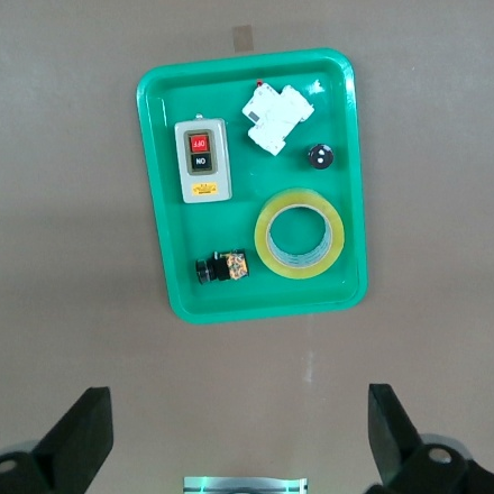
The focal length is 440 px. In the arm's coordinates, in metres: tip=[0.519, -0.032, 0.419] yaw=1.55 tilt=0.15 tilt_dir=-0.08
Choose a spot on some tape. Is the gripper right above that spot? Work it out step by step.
Tape: at (292, 266)
Spot straight below the gripper: (263, 207)
Gap right in the image ≈ 0.035 m
Gap up in the image ≈ -0.075 m
Image right, in the arm's axes = (cos(yaw), sin(yaw)) = (cos(1.55), sin(1.55)) = (0.021, 1.000)
Image up, in the arm's axes = (-sin(yaw), cos(yaw)) = (-1.000, 0.021)
Move = gap right * image right + gap up * image up = 0.035 * (0.021, 1.000) + (-0.075) * (-1.000, 0.021) = (0.076, 0.033) m
Target = tip + move = (0.519, -0.032) + (0.076, 0.033) = (0.595, 0.001) m
Distance to move = sqrt(0.076^2 + 0.033^2) = 0.083 m
Lined up (within 0.02 m)? 0.083 >= 0.02, so no
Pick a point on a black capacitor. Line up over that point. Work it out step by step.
Black capacitor: at (319, 154)
Spot straight below the gripper: (263, 207)
Gap right in the image ≈ 0.067 m
Gap up in the image ≈ 0.063 m
Image right, in the arm's axes = (cos(yaw), sin(yaw)) = (cos(1.55), sin(1.55)) = (0.021, 1.000)
Image up, in the arm's axes = (-sin(yaw), cos(yaw)) = (-1.000, 0.021)
Move = gap right * image right + gap up * image up = 0.067 * (0.021, 1.000) + 0.063 * (-1.000, 0.021) = (-0.062, 0.068) m
Target = tip + move = (0.519, -0.032) + (-0.062, 0.068) = (0.457, 0.036) m
Distance to move = sqrt((-0.062)^2 + 0.068^2) = 0.092 m
Lined up already (within 0.02 m)? 0.092 >= 0.02, so no
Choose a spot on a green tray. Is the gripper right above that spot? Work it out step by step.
Green tray: at (212, 89)
Spot straight below the gripper: (263, 207)
Gap right in the image ≈ -0.062 m
Gap up in the image ≈ 0.143 m
Image right, in the arm's axes = (cos(yaw), sin(yaw)) = (cos(1.55), sin(1.55)) = (0.021, 1.000)
Image up, in the arm's axes = (-sin(yaw), cos(yaw)) = (-1.000, 0.021)
Move = gap right * image right + gap up * image up = -0.062 * (0.021, 1.000) + 0.143 * (-1.000, 0.021) = (-0.144, -0.059) m
Target = tip + move = (0.519, -0.032) + (-0.144, -0.059) = (0.375, -0.091) m
Distance to move = sqrt((-0.144)^2 + (-0.059)^2) = 0.156 m
Lined up (within 0.02 m)? 0.156 >= 0.02, so no
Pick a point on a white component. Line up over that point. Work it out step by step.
White component: at (274, 111)
Spot straight below the gripper: (263, 207)
Gap right in the image ≈ 0.015 m
Gap up in the image ≈ 0.113 m
Image right, in the arm's axes = (cos(yaw), sin(yaw)) = (cos(1.55), sin(1.55)) = (0.021, 1.000)
Image up, in the arm's axes = (-sin(yaw), cos(yaw)) = (-1.000, 0.021)
Move = gap right * image right + gap up * image up = 0.015 * (0.021, 1.000) + 0.113 * (-1.000, 0.021) = (-0.113, 0.017) m
Target = tip + move = (0.519, -0.032) + (-0.113, 0.017) = (0.406, -0.015) m
Distance to move = sqrt((-0.113)^2 + 0.017^2) = 0.114 m
Lined up already (within 0.02 m)? 0.114 >= 0.02, so no
